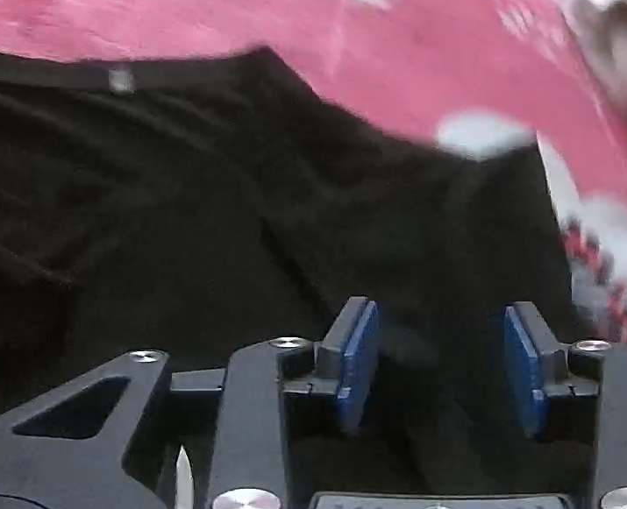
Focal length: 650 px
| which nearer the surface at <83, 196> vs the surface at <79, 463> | The surface at <79, 463> |
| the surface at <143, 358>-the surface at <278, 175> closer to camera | The surface at <143, 358> |
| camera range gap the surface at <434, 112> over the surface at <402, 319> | 107 mm |
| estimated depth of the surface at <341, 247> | 290 mm |
